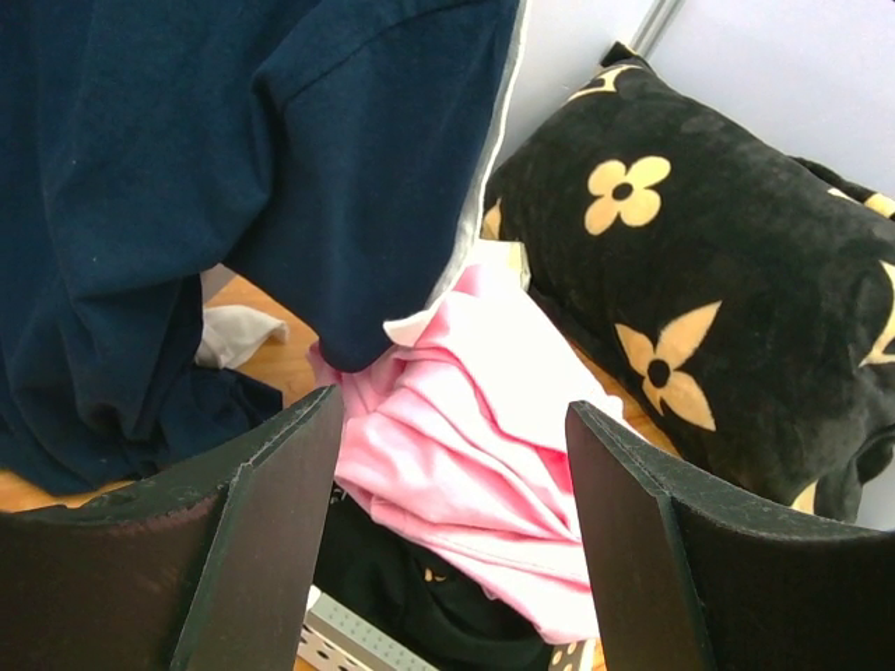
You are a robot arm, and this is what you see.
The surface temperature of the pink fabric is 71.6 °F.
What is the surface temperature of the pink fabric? 71.6 °F
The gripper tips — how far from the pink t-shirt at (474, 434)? 121 mm
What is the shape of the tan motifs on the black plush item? Several of the tan motifs are shaped like four-petalled flowers.
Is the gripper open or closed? The gripper is open, with a clear gap between its two fingers.
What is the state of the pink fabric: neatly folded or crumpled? Crumpled
